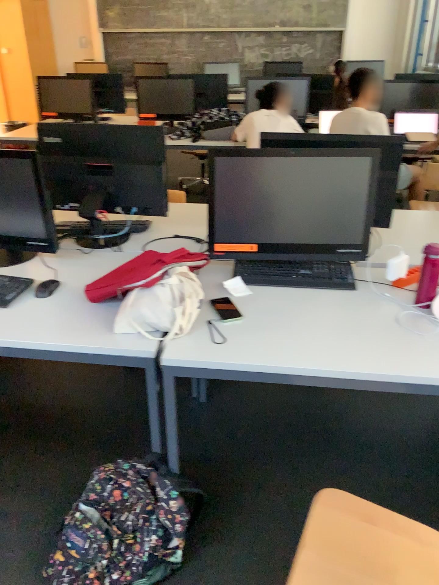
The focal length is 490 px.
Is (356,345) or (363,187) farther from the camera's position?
(363,187)

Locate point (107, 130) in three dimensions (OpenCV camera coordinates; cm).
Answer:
(-47, -67, 208)

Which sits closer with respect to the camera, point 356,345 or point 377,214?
point 356,345

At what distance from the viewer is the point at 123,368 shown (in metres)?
2.31

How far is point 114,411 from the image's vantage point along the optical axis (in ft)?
7.32

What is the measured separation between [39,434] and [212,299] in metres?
1.06

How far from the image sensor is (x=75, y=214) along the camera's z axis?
2195 millimetres

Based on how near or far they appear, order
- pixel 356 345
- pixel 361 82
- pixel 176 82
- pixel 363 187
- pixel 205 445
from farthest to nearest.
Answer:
pixel 176 82, pixel 361 82, pixel 205 445, pixel 363 187, pixel 356 345

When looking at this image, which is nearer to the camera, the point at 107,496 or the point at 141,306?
the point at 141,306

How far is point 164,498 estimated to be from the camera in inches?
61.7

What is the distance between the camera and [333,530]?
122 cm

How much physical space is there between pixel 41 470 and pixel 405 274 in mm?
1622

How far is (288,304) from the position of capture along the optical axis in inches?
65.2

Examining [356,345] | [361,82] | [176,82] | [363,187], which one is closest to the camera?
[356,345]

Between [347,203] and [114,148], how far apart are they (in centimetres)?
102

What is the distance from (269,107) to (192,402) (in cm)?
251

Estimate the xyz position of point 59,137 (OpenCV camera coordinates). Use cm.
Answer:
(-69, -65, 212)

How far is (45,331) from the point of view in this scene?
1.51 metres

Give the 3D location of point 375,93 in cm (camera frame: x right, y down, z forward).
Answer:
(120, -148, 374)

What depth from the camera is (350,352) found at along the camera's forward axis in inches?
55.7

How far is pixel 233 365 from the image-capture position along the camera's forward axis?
1.37 meters

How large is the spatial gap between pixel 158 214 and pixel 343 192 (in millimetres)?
880

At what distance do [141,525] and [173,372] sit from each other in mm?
550
